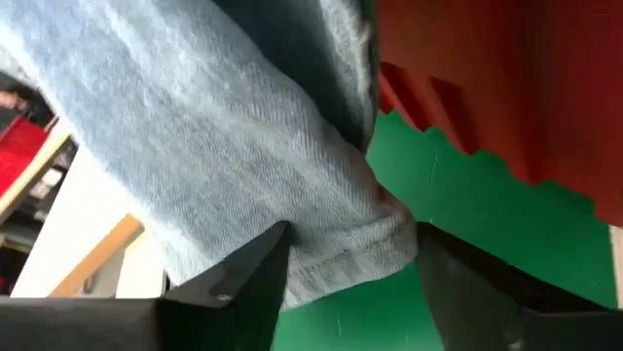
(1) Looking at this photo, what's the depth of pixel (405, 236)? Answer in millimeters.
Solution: 104 mm
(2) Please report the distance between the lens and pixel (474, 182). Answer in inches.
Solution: 6.4 in
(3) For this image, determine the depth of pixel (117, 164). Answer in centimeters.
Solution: 11.0 cm
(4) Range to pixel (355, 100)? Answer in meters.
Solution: 0.096 m
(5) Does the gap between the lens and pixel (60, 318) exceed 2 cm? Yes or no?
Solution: yes
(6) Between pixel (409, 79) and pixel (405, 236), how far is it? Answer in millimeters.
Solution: 72 mm
